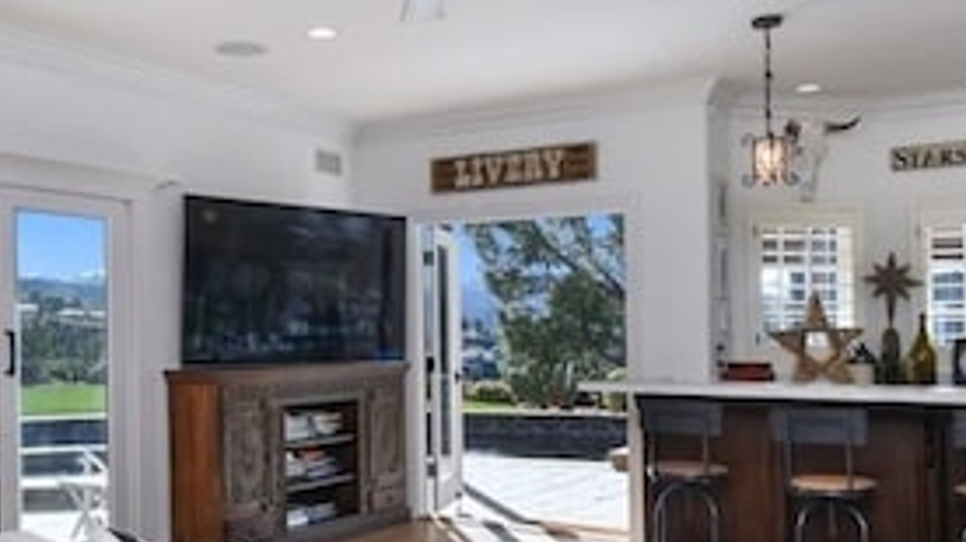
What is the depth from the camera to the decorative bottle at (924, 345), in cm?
589.1
